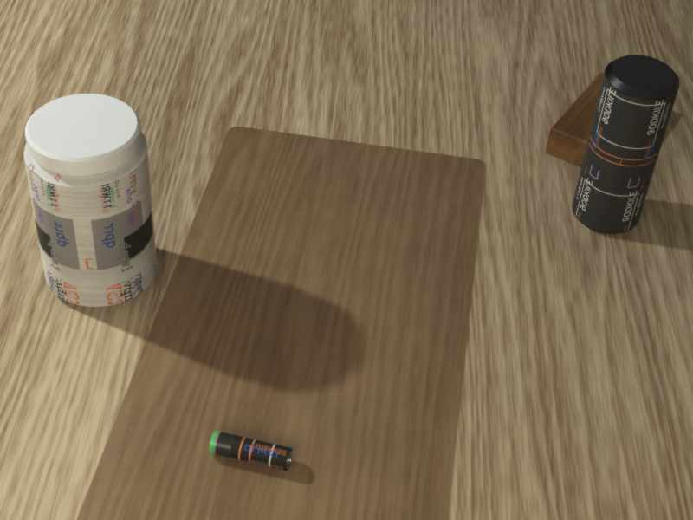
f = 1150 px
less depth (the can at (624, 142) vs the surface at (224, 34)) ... The can at (624, 142).
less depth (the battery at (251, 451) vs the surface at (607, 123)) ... The battery at (251, 451).
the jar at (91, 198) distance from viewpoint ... 73.1 cm.
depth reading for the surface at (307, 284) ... 83.1 cm.
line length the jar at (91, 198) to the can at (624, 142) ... 37.7 cm.
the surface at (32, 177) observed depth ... 73.6 cm.
